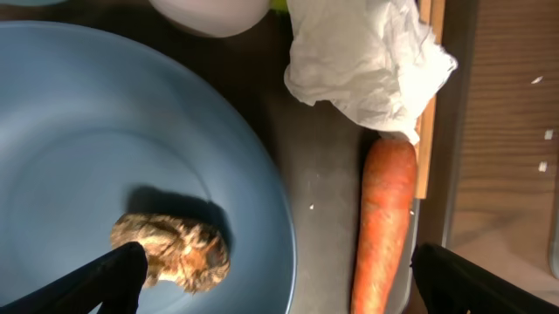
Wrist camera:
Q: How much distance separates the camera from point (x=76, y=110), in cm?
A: 14.9 cm, roughly.
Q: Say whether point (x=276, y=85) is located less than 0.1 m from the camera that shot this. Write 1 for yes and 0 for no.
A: 0
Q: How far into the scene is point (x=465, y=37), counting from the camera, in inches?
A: Roughly 6.9 in from the viewpoint.
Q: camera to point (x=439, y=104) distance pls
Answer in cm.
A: Its depth is about 17.8 cm.
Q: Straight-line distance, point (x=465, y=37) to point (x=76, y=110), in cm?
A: Close to 23.0 cm.
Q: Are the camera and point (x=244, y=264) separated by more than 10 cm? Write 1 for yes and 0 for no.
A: 1
